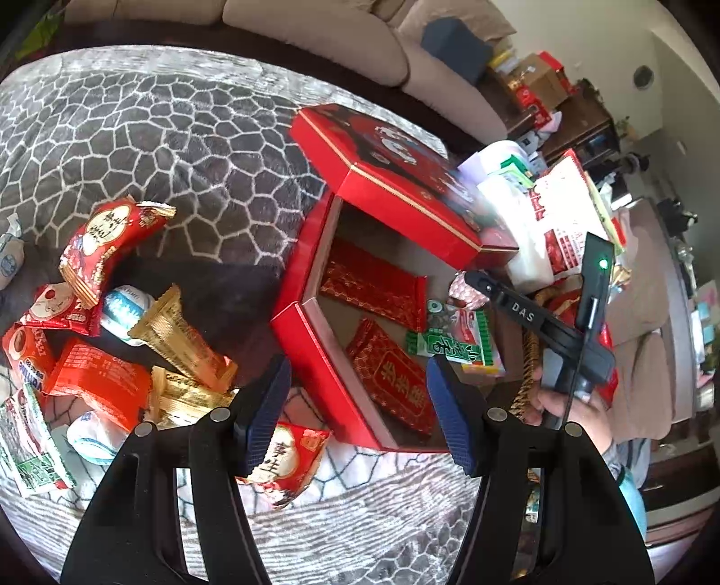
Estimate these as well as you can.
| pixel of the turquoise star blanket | Not in the image |
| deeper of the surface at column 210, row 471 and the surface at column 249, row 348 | The surface at column 249, row 348 |
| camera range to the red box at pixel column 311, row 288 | 16 cm |
